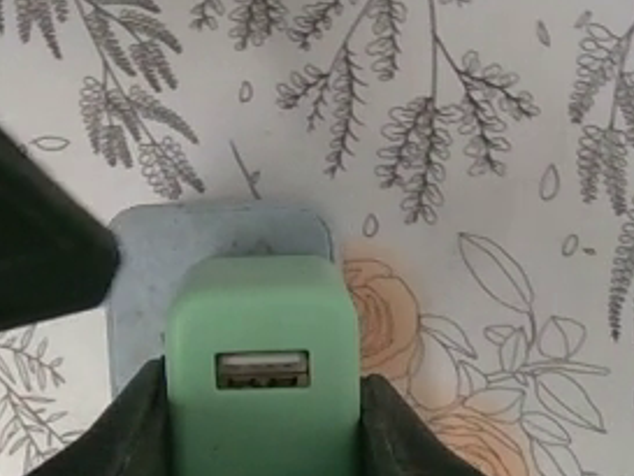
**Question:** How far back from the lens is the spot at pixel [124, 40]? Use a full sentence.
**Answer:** In this image, the depth of the spot at pixel [124, 40] is roughly 192 millimeters.

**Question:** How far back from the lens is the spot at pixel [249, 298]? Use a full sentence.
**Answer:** In this image, the depth of the spot at pixel [249, 298] is roughly 120 millimeters.

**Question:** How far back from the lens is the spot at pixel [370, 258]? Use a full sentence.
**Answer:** In this image, the depth of the spot at pixel [370, 258] is roughly 191 millimeters.

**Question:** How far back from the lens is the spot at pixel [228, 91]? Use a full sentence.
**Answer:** In this image, the depth of the spot at pixel [228, 91] is roughly 191 millimeters.

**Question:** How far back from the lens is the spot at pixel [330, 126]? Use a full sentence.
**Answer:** In this image, the depth of the spot at pixel [330, 126] is roughly 190 millimeters.

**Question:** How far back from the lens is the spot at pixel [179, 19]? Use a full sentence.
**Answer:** In this image, the depth of the spot at pixel [179, 19] is roughly 190 millimeters.

